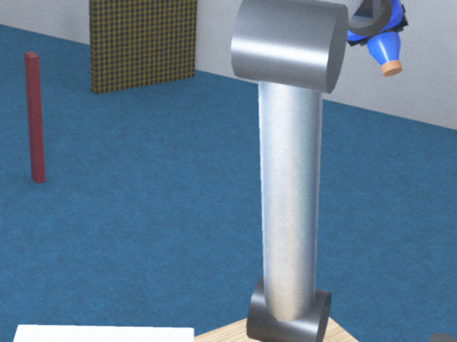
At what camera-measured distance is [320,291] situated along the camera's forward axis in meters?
0.998

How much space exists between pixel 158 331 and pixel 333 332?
0.438 meters

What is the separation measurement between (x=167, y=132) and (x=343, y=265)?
43.13 inches

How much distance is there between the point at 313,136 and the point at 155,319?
152.8 cm

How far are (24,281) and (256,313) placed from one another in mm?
1506

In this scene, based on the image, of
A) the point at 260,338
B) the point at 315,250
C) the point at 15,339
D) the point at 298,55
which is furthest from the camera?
the point at 260,338

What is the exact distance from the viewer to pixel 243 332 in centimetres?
116.0

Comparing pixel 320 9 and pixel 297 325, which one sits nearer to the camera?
pixel 320 9

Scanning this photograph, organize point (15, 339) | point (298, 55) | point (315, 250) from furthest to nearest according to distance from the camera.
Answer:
1. point (315, 250)
2. point (15, 339)
3. point (298, 55)

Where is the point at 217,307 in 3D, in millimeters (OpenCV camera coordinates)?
(-31, 380, 2287)

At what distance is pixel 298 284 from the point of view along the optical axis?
92.6 centimetres

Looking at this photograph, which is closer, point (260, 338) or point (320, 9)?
point (320, 9)

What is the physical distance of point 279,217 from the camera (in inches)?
33.61

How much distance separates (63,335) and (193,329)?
0.407 feet

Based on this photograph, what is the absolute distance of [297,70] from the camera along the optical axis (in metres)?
0.707

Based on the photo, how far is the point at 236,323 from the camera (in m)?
1.177

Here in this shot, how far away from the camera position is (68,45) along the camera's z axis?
4204 mm

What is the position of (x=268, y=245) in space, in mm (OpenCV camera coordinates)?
(43, 81, 897)

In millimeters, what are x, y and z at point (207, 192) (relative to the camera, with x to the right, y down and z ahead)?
(-74, 76, 2879)

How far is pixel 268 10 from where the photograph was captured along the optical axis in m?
0.709

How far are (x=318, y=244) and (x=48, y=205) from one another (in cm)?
90.4

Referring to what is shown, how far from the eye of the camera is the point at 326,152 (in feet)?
10.597

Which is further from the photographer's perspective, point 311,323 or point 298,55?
point 311,323
